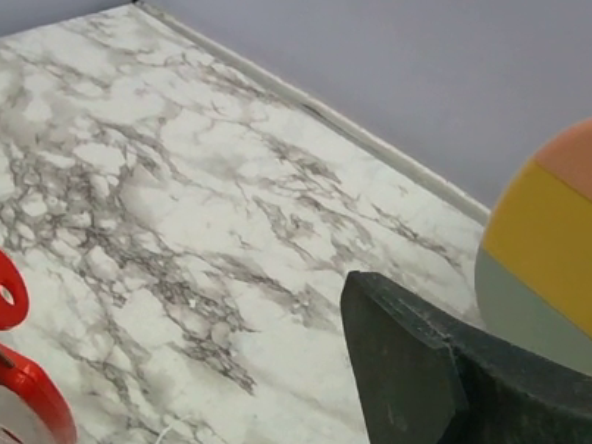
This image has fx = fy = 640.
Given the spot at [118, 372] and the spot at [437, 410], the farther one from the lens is the spot at [118, 372].
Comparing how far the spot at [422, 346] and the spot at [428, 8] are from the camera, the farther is the spot at [428, 8].
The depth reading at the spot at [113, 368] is 44.8 centimeters.
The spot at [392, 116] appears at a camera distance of 73.4 centimeters.
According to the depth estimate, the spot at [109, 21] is 82.8 centimeters from the camera.
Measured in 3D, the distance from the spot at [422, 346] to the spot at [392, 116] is 64.7 centimeters.
